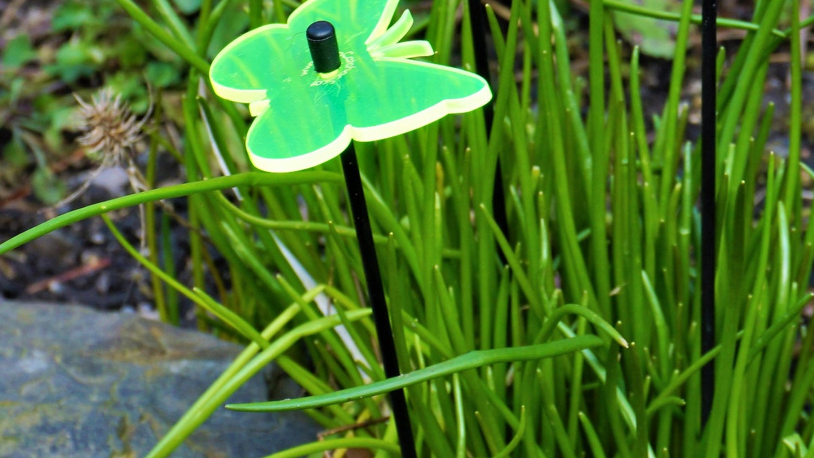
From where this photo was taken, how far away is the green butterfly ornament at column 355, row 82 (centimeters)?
41.0 cm
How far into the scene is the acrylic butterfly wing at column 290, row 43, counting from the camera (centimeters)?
42.3 cm
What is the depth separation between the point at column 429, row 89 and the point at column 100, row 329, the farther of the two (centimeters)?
18.9 cm
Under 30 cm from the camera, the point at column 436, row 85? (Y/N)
N
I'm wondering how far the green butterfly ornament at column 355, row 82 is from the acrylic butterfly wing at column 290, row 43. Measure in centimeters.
2.4 cm
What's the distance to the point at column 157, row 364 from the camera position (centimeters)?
57.3 cm
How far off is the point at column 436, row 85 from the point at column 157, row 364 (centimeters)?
22.6 cm
